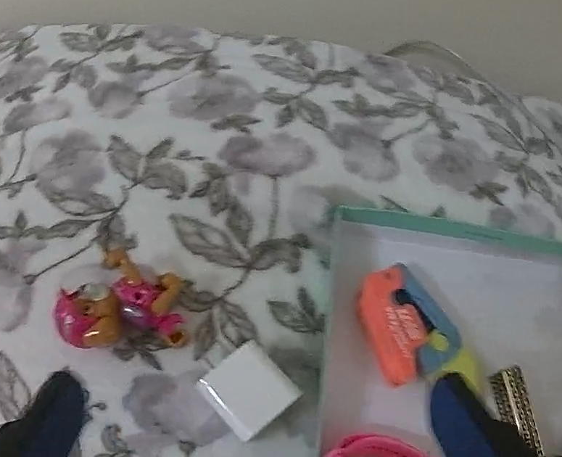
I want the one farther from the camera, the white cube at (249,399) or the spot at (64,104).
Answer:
the spot at (64,104)
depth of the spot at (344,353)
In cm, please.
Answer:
approximately 26.6 centimeters
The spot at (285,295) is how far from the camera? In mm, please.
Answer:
approximately 286 millimeters
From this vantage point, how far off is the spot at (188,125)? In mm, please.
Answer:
approximately 352 millimeters
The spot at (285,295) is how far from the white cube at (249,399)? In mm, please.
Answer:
approximately 80 millimeters
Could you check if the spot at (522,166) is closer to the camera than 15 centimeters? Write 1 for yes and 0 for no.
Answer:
0
